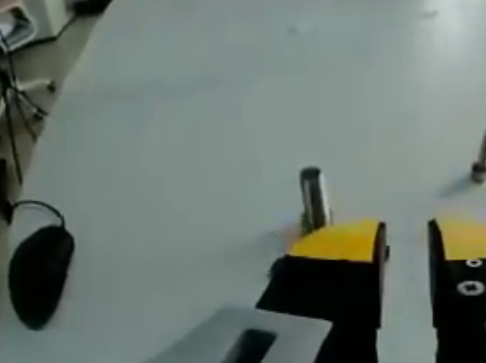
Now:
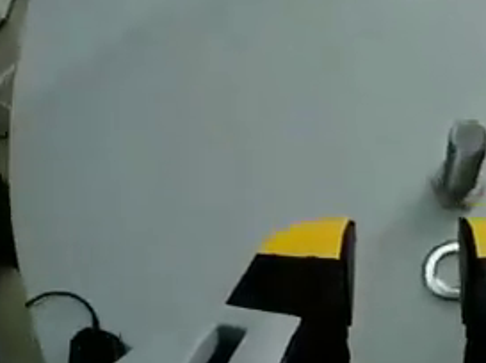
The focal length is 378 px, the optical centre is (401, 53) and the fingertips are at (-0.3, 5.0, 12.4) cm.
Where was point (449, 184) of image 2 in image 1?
[304, 214]
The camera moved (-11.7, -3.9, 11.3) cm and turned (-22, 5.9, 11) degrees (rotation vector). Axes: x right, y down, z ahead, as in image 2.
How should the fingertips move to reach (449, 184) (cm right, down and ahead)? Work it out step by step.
Same point in image 1: (304, 214)
Lens distortion: significant, but it mostly cancels in the depth
With the camera's turn undone = (304, 214) rotated by (22, -5.9, -11) degrees = (289, 81)
Shift in x = 289 - 449 = -160 px
Pixels from centre = 289 - 401 = -112 px
Depth = (focal length * move right - pixels from centre * move ahead) / shift = (378 * (-11.7) - (-112) * 11.3) / (-160) = (-4422.6 - (-1265.6)) / (-160) = -3157 / (-160) = 19.7 cm
Right of the camera: about 2.6 cm
Down from the camera: about 7.1 cm
Offset = (right, down, depth) - fingertips = (2.6, 7.1, 19.7) - (-0.3, 5.0, 12.4) = (2.9, 2.1, 7.3) cm
Is that point where the fingertips would close? no
